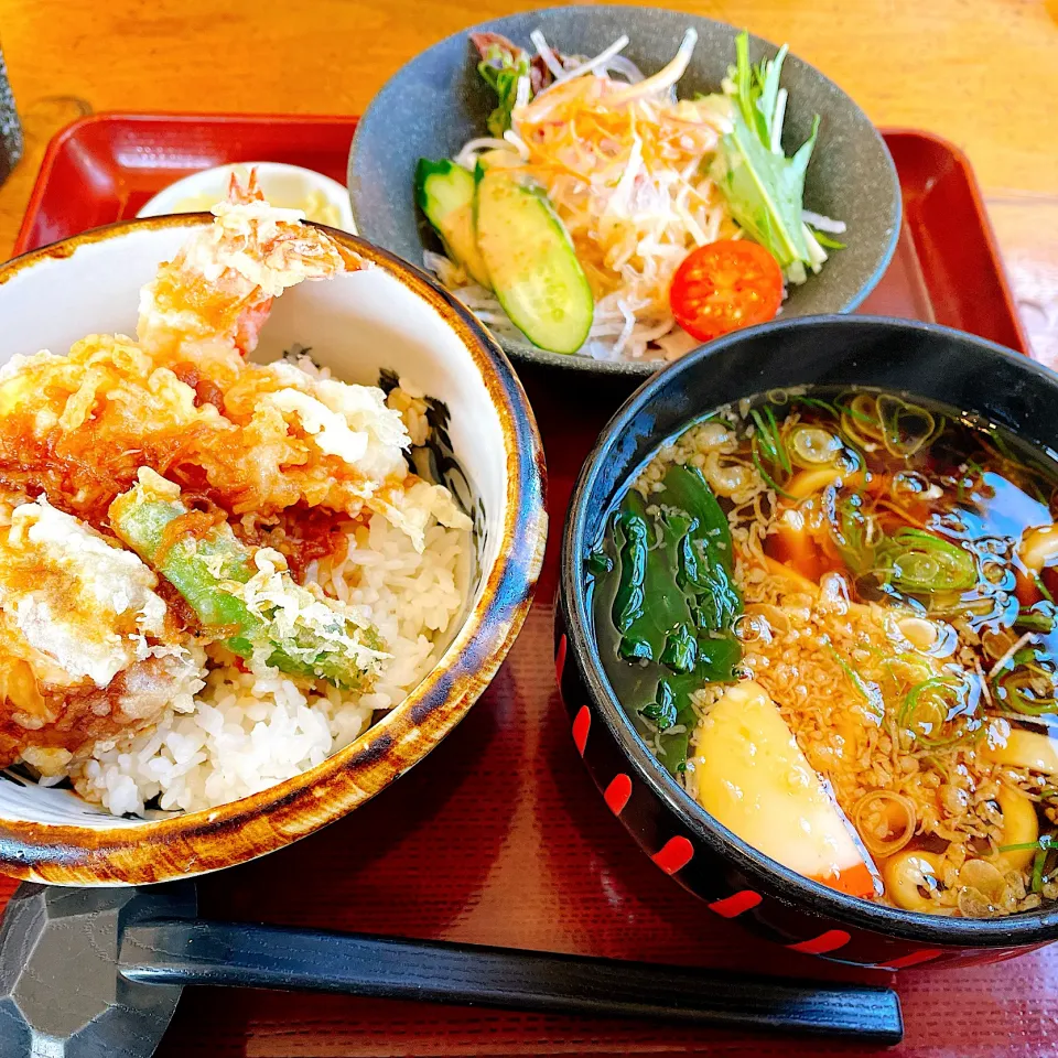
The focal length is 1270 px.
what is distance between the small white dish seen at 273,186 and the gray ceramic plate seen at 463,111
Report lengths in cm. Round it.

7cm

How far back from the lens is the small white dish seen at 273,186? Report lengths in cm. Round it.

40cm

I want to know how far the gray ceramic plate seen at 463,111 is from the camera. Report lengths in cm. Round it.

43cm

How broad is the cucumber slice seen at 531,262? Report lengths in cm. Round it.

3cm

